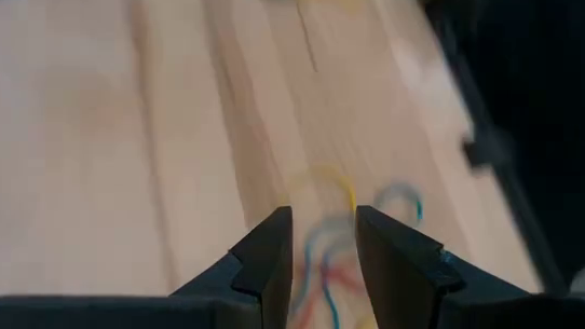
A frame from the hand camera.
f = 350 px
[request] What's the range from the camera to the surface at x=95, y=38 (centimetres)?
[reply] 21.5 centimetres.
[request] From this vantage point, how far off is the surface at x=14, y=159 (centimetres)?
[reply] 18.1 centimetres.
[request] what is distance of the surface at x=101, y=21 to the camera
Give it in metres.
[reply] 0.220 metres.
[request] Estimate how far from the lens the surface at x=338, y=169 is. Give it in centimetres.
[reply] 22.7 centimetres.
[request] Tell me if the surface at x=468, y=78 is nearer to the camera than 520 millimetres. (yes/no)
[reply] Yes.
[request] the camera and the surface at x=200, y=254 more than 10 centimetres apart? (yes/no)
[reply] Yes.
